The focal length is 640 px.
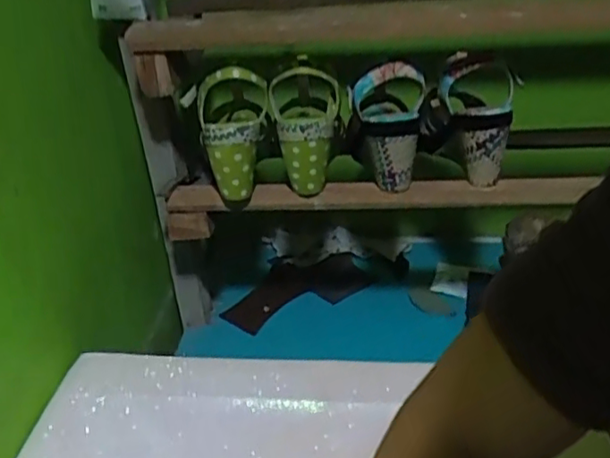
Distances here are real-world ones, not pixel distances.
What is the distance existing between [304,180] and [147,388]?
0.884ft

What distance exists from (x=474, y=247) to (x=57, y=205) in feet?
2.156

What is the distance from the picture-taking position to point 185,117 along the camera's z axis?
2.451 ft

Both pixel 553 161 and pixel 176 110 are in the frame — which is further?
pixel 553 161

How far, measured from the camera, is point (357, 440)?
566 millimetres

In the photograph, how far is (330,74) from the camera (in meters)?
0.682

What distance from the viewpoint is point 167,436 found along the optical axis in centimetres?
57.8

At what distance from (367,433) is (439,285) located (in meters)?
0.426

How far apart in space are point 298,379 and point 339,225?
0.486 metres

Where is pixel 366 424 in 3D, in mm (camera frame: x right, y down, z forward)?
(55, 175, 576)

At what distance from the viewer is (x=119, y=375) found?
2.106ft

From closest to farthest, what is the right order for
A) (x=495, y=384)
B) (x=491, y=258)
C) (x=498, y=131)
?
(x=495, y=384)
(x=498, y=131)
(x=491, y=258)

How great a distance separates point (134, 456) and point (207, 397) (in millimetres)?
82

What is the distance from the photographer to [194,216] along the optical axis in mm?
746

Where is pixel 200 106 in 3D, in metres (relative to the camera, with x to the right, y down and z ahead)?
(-0.116, -0.137, 0.716)

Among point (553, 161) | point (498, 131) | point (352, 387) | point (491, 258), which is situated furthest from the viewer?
point (491, 258)

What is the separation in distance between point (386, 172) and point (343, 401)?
24.6 cm

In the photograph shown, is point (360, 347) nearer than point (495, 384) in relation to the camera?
No

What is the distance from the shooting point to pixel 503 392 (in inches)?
11.96

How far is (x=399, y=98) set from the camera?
789 millimetres

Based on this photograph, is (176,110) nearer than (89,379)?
No

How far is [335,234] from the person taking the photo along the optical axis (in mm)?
1069

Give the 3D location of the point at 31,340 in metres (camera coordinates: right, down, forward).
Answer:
(-0.254, 0.104, 0.599)
